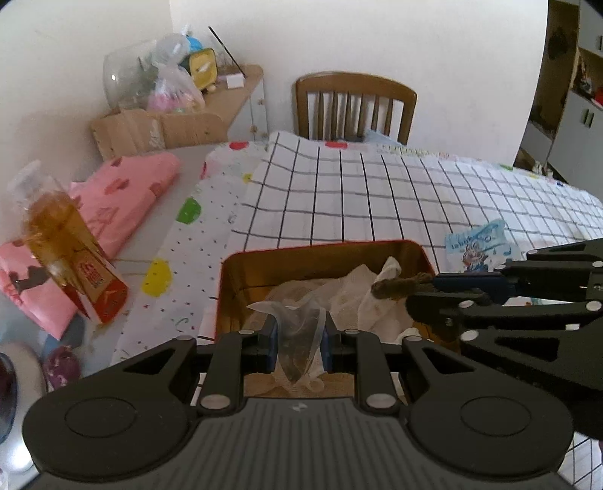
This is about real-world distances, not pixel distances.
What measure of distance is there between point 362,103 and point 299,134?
28.4cm

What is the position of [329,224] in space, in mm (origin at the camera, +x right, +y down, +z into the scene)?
(39, -33, 353)

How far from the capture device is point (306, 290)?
10.00 inches

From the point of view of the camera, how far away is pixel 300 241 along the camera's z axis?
13.20 inches

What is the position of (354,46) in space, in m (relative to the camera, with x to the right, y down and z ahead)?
(0.206, -0.766, 0.838)

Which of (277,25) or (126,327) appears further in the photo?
(277,25)

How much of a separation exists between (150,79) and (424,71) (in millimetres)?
978

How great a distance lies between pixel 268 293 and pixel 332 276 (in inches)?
2.51

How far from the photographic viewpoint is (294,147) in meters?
0.45

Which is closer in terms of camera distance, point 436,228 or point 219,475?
point 219,475

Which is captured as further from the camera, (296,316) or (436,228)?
(436,228)

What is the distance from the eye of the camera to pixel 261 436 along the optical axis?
0.162 feet

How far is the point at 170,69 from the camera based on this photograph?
470 millimetres

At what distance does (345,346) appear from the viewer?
0.10m

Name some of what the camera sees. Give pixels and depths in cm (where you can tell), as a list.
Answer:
- crumpled clear plastic bag (299, 339)
- red tin (414, 247): 24.2 cm
- checked cloth (377, 196): 39.1 cm

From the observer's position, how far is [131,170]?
42.4 cm

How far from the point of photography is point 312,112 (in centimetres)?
102.6

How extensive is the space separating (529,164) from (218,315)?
3.02 meters
